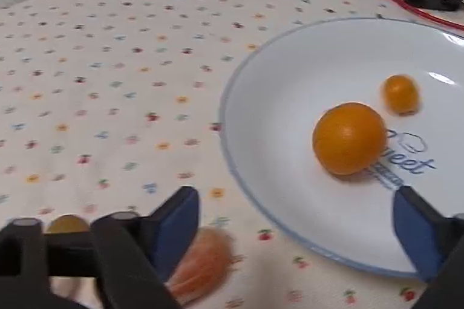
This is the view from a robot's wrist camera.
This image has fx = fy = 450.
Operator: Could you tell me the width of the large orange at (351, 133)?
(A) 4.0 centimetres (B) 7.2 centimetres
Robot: (A) 4.0 centimetres
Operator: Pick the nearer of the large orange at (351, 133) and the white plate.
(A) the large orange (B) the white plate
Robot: (A) the large orange
